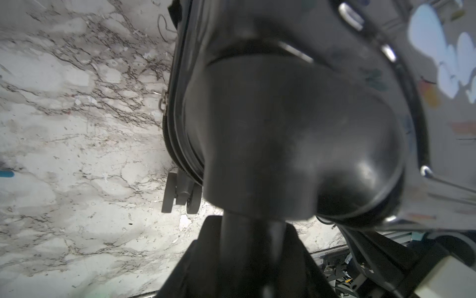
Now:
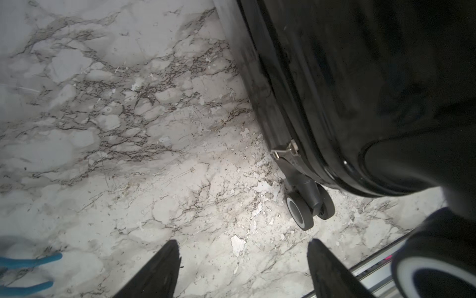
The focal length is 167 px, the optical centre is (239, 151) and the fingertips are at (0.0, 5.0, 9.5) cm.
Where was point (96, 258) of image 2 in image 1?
[50, 190]
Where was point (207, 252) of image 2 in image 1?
[157, 220]
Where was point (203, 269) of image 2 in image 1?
[149, 232]
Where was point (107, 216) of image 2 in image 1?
[76, 157]
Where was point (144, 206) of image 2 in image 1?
[115, 162]
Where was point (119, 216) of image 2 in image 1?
[88, 162]
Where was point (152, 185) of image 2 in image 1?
[130, 147]
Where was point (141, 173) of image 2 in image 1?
[124, 133]
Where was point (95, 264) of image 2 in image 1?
[47, 194]
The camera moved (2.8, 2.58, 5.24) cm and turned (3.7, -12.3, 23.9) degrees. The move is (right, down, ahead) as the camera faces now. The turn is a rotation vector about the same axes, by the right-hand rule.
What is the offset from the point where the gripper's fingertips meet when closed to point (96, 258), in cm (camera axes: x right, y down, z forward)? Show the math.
Match in image 1: (50, 190)
Lens distortion: small
Without the rotation = (50, 190) rotated by (-3.7, 12.3, -23.9) degrees = (139, 250)
Disparity in x = 139 - 96 = 43 px
Pixels from centre = 139 - 239 = -100 px
Depth = (focal length · move right - pixels from centre · move ahead) / disparity = (167 · 2.8 - (-100) · 5.24) / 43 = (467.6 - (-524)) / 43 = 991.6 / 43 = 23.1 cm
Right of the camera ≈ -19.9 cm
Down from the camera ≈ 13.9 cm
From the fingertips = (right, down, depth) - fingertips = (-19.9, 13.9, 23.1) - (0.0, 5.0, 9.5) = (-19.9, 8.9, 13.6) cm
Would closing now pinch that exact spot? no
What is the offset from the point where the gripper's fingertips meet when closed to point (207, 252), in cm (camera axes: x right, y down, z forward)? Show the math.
Match in image 1: (157, 220)
Lens distortion: small, but non-square pixels can throw off triangulation
Depth by eye ≈ 25.6 cm
Right of the camera ≈ -4.9 cm
Down from the camera ≈ 14.5 cm
From the fingertips = (right, down, depth) - fingertips = (-4.9, 14.5, 25.6) - (0.0, 5.0, 9.5) = (-4.9, 9.5, 16.1) cm
Would closing now pinch that exact spot? no
